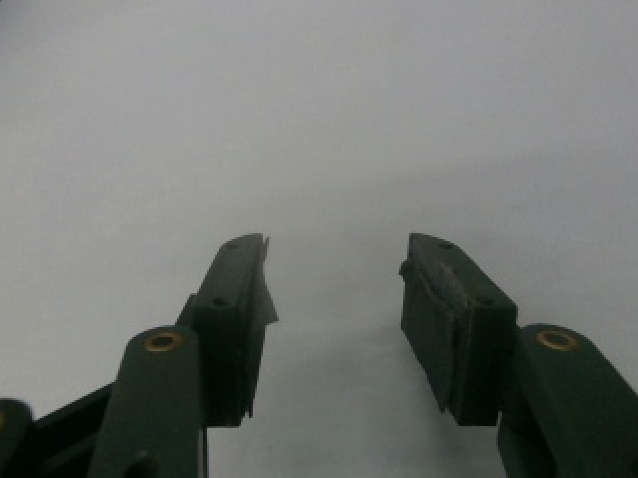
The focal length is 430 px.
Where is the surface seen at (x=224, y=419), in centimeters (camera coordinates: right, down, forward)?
(-1.6, 3.1, 7.4)

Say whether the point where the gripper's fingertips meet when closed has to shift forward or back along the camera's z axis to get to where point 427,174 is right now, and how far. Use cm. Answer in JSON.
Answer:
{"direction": "forward", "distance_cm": 3.3}

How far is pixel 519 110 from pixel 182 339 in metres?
0.136

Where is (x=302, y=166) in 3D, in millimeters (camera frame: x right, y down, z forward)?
(-7, -27, 162)

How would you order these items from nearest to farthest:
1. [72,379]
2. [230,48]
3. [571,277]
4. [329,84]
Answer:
1. [571,277]
2. [72,379]
3. [329,84]
4. [230,48]

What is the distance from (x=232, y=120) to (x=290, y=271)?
84 mm

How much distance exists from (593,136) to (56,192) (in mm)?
213

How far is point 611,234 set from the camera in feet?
0.392

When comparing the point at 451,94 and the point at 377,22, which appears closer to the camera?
the point at 451,94

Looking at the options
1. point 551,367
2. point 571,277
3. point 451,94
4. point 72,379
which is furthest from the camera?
point 451,94

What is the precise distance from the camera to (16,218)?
19.1 centimetres

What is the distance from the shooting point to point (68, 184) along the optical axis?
0.635 feet

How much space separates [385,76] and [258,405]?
133 mm

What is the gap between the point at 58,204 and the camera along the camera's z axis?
188mm

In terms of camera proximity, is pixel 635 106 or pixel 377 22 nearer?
pixel 635 106

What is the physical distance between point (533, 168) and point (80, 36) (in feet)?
0.934

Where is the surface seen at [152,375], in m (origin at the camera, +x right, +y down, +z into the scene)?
(-0.023, 0.019, 0.059)

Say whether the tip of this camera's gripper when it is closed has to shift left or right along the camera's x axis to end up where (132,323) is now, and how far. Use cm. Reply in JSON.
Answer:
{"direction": "left", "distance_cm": 6.6}

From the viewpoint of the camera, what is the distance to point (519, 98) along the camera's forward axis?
0.153 m

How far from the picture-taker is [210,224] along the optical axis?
0.159 metres

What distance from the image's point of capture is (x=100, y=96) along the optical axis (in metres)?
0.227

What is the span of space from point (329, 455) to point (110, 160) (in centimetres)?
16.0

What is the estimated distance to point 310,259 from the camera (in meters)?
0.139

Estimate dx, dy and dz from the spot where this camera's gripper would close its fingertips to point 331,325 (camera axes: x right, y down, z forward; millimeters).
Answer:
(1, 18, 13)

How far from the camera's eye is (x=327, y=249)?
5.50 inches

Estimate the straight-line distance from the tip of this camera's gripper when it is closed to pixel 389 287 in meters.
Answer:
0.024
